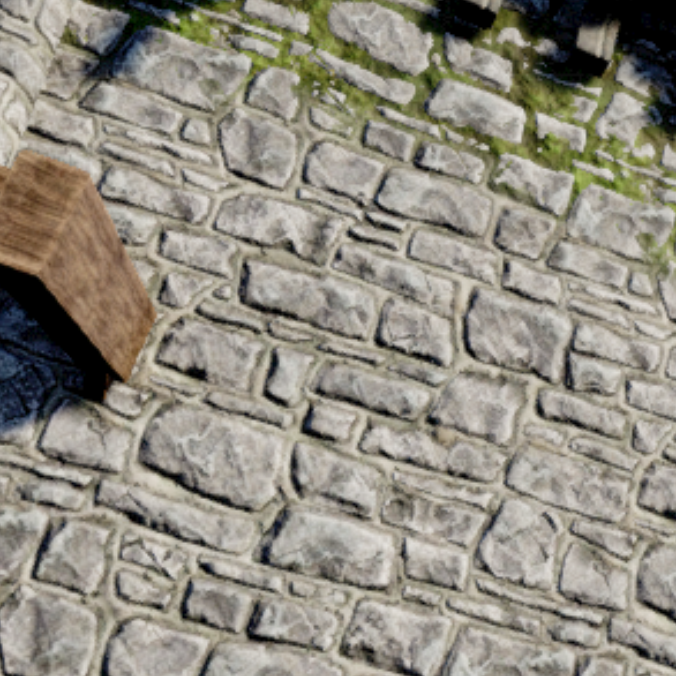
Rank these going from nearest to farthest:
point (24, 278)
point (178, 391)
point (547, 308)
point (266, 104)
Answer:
point (24, 278)
point (178, 391)
point (547, 308)
point (266, 104)

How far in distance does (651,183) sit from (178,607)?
4.79 metres

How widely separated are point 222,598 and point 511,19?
5062 millimetres

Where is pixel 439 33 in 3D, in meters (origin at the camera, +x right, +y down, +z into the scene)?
(0.86, -2.43, 6.17)

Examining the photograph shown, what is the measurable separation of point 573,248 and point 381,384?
1897 mm

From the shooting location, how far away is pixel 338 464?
16.4 feet

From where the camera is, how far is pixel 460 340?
5.35m

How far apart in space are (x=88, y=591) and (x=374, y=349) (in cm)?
238

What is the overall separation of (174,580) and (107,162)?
290 cm

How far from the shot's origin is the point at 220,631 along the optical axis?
15.2 feet

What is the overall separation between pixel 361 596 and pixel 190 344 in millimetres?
2032

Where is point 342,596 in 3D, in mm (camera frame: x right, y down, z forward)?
(44, 1693, 4728)

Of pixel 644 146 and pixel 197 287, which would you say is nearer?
pixel 197 287

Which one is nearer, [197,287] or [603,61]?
[197,287]

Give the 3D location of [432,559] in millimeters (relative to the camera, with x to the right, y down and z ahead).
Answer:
(648, 1504, 4833)

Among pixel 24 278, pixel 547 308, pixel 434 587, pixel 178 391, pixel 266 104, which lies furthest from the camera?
pixel 266 104

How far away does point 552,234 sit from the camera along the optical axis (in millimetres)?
5678

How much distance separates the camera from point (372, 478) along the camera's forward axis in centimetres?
499

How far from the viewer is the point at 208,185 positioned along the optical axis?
5593 millimetres

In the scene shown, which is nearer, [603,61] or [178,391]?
[178,391]

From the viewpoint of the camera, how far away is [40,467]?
4.90m

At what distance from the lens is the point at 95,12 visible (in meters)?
5.96

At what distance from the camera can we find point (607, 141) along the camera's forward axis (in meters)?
5.98
